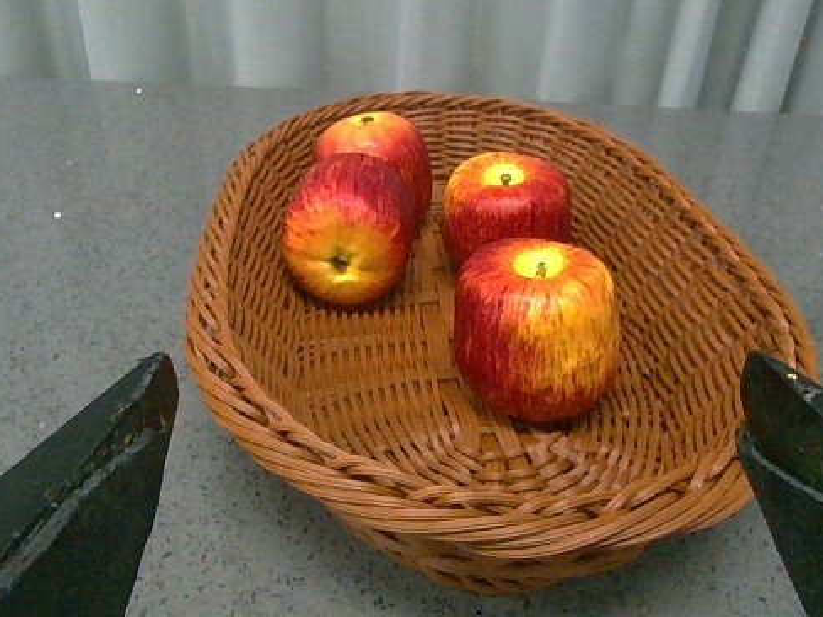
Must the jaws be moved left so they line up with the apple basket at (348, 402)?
yes

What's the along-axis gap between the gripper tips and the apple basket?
about 132 mm

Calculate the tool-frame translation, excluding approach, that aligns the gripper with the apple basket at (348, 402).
25 mm to the left and 140 mm down

